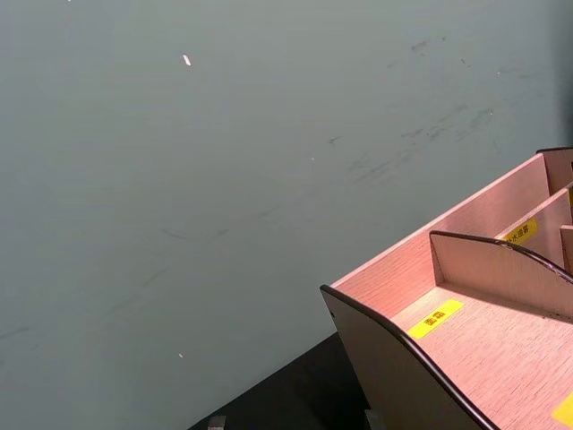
What depth does the camera see the surface at <175, 289> at, in millimeters? Reply in plain English.
The scene depth at the surface at <175, 289> is 371 millimeters.

What depth does the camera see the surface at <354, 206> at, in millimeters? Reply in plain English.
The scene depth at the surface at <354, 206> is 428 millimeters.

What depth does the camera see the surface at <147, 133> at, in millimeters? Reply in plain English.
The scene depth at the surface at <147, 133> is 346 millimeters.

What depth does the camera see the surface at <137, 187> at, in millimeters? Reply in plain English.
The scene depth at the surface at <137, 187> is 349 millimeters.

What depth does the camera see the surface at <510, 102> at, in millimeters? Reply in plain English.
The scene depth at the surface at <510, 102> is 505 millimeters.

What depth does the camera see the surface at <53, 290> at, in millimeters? Reply in plain English.
The scene depth at the surface at <53, 290> is 335 millimeters.

